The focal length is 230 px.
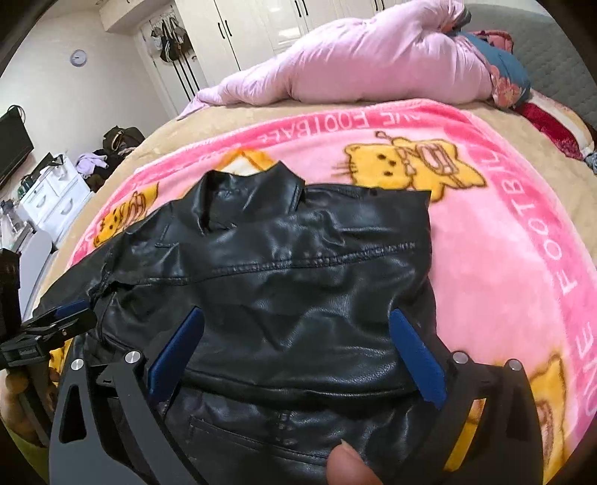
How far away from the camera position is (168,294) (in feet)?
0.675

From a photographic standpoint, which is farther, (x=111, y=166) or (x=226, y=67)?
(x=226, y=67)

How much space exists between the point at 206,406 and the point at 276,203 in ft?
0.739

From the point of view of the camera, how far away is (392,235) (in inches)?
6.96

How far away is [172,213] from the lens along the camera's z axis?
1.061ft

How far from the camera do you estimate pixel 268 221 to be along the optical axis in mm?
223

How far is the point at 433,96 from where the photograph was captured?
0.473 metres

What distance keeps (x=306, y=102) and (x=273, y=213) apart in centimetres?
62.1

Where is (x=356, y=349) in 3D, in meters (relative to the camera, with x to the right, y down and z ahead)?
(0.040, 0.069, 0.137)

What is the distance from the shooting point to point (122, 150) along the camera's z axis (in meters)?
1.536

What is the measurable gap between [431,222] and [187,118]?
57.91 inches

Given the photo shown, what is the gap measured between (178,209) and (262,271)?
21.3 cm

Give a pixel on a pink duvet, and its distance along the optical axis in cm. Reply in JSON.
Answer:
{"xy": [373, 63], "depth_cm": 43.4}

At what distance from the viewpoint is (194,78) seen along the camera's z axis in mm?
2255

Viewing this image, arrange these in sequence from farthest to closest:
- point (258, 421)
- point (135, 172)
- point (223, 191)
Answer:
point (135, 172) > point (223, 191) > point (258, 421)

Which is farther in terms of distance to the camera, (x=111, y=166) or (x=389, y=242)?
(x=111, y=166)

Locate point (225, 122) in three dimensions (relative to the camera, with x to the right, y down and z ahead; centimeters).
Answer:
(-26.9, -46.2, 74.5)

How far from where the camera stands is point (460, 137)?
0.315m

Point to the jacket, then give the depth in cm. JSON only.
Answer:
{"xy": [317, 280], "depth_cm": 17.9}
